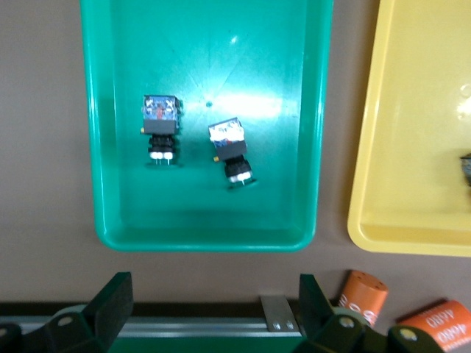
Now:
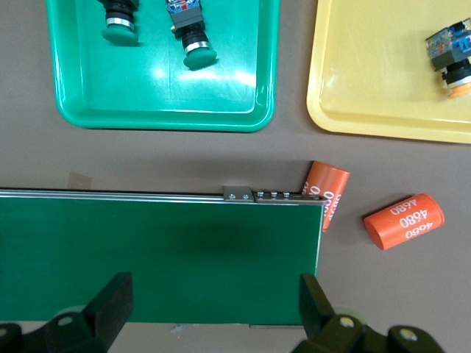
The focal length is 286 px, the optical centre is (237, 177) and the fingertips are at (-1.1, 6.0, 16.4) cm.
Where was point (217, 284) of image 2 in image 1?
out of view
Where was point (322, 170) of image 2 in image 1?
[360, 287]
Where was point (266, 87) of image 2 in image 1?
[307, 217]
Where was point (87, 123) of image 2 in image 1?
[126, 247]
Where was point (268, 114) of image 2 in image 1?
[309, 238]
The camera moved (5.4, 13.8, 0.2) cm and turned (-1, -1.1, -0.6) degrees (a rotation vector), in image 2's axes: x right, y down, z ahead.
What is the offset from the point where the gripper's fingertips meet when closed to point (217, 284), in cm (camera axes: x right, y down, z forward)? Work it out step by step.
Same point in image 1: out of view, so can't triangulate
Depth ≈ 32.4 cm
Right of the camera = (x - centre x) * depth / focal length = (217 - 237) * 32.4 / 286 = -2.3 cm
Down from the camera = (y - centre y) * depth / focal length = (284 - 177) * 32.4 / 286 = 12.1 cm
From the fingertips = (right, down, depth) - fingertips = (-2.3, 12.1, 32.4) - (-1.1, 6.0, 16.4) = (-1.2, 6.1, 16.0) cm
If I closed now, would that point be between the fingertips? no
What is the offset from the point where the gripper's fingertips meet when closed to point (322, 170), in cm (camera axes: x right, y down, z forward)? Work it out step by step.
Same point in image 1: (360, 287)
Lens distortion: small
With the camera's turn undone = (360, 287) rotated by (1, 1.1, 0.6) degrees = (365, 284)
Shift in y = 284 - 170 = 114 px
Pixels from centre = 284 - 177 = 107 px
Depth = (focal length * move down - pixels from centre * move ahead) / shift = (286 * 13.8 - 107 * 0.2) / 114 = (3946.8 - 21.4) / 114 = 3925.4 / 114 = 34.4 cm
Right of the camera = (x - centre x) * depth / focal length = (322 - 237) * 34.4 / 286 = 10.2 cm
Down from the camera = (y - centre y) * depth / focal length = (170 - 177) * 34.4 / 286 = -0.8 cm
From the fingertips = (right, down, depth) - fingertips = (10.2, -0.8, 34.4) - (-1.1, 6.0, 16.4) = (11.3, -6.8, 18.0) cm
If I closed now, would that point be between the fingertips? no
